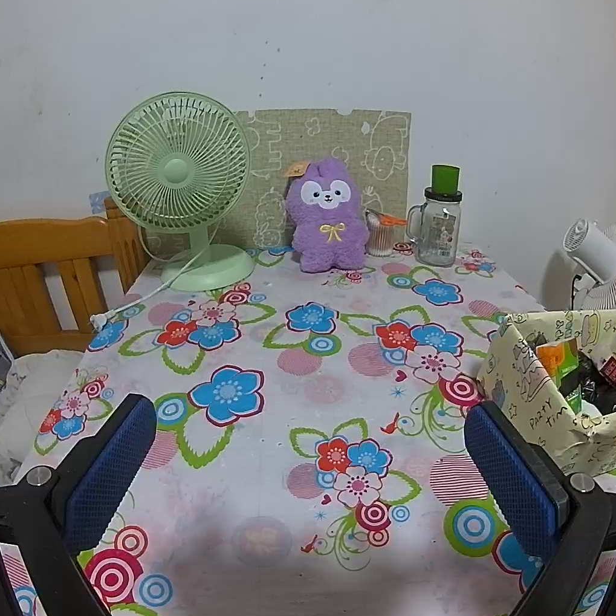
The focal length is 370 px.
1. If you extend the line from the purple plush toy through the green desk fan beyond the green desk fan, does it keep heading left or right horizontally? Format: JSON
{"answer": "left"}
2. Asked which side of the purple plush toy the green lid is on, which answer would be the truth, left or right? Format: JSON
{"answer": "right"}
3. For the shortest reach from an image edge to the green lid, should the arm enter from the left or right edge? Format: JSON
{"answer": "right"}
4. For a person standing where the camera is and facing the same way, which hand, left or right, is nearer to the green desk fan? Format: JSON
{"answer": "left"}
